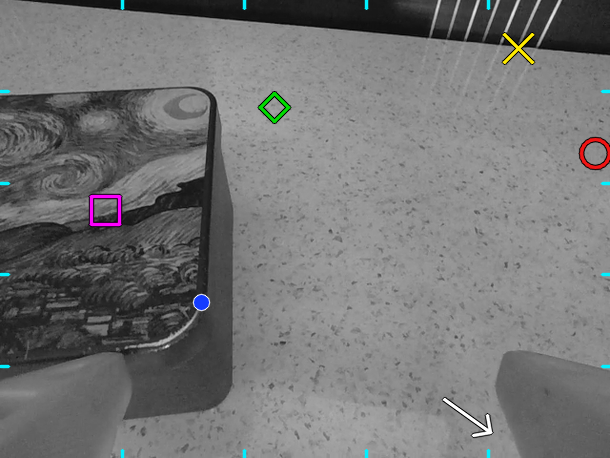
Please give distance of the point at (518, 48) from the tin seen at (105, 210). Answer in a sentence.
As the crow flies, the point at (518, 48) to the tin seen at (105, 210) is 0.417 metres.
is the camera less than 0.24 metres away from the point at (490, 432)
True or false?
True
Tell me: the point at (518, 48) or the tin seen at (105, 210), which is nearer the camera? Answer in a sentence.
Between the point at (518, 48) and the tin seen at (105, 210), the one more in the foreground is the tin seen at (105, 210).
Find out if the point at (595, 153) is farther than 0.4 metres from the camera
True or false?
False
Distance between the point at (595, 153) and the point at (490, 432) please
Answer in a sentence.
From the point at (595, 153) to the point at (490, 432) it is 0.228 metres.
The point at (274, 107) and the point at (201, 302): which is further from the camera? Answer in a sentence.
Out of the point at (274, 107) and the point at (201, 302), the one further from the camera is the point at (274, 107).
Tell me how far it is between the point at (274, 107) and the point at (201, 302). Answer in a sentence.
A straight line from the point at (274, 107) to the point at (201, 302) would be 0.227 metres long.
